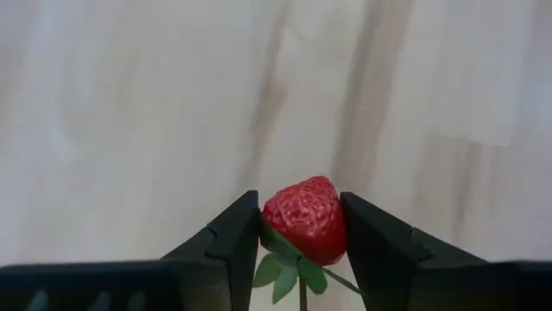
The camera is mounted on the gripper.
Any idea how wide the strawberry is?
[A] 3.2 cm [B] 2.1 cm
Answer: [B]
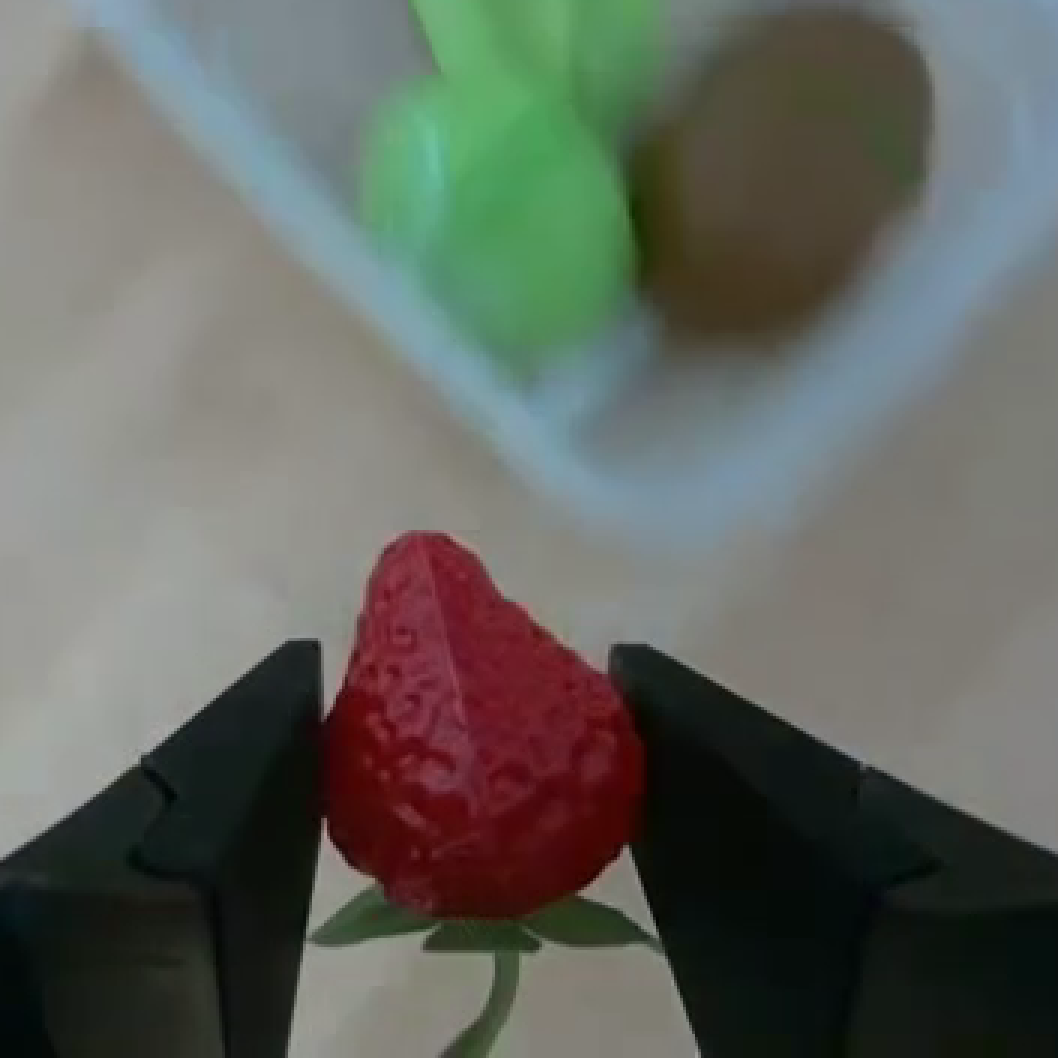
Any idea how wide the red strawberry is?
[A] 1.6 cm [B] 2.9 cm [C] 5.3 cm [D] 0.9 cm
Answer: [B]
